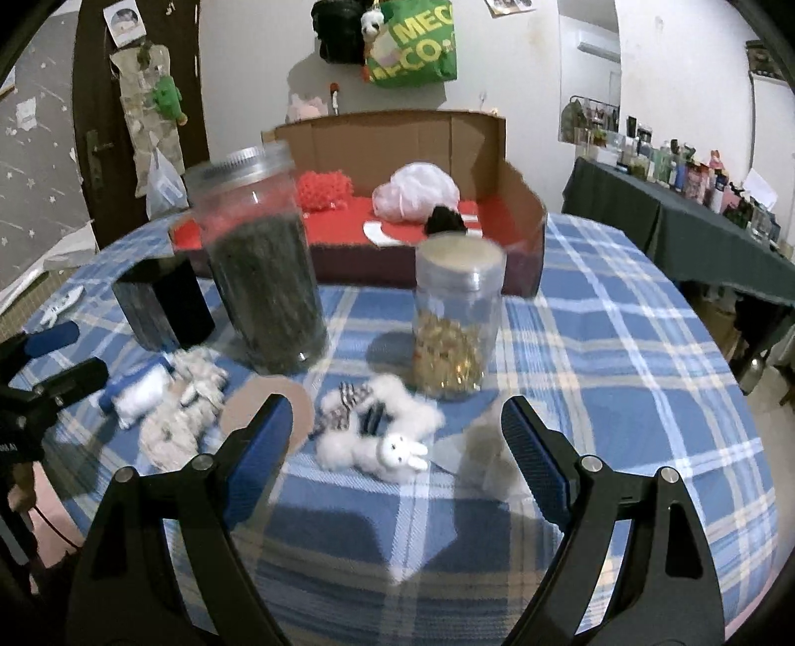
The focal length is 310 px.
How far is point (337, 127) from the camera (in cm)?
39.7
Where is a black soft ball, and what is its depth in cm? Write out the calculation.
Pixel: (444, 220)
Opposite edges: (425, 221), (462, 218)
Size in pixels = sqrt((462 - 425)^2 + (221 - 218)^2) = 37 px
Real size: about 3.9 cm
Depth = focal length * real size / size in pixels = 310 * 3.9 / 37 = 32.7 cm
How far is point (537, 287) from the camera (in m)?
0.222
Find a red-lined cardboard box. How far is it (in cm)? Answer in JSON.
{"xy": [522, 247], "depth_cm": 19.8}
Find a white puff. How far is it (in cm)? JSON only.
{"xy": [418, 192], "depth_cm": 32.7}
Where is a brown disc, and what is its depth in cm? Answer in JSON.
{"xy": [245, 403], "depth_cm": 15.0}
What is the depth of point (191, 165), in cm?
120.6
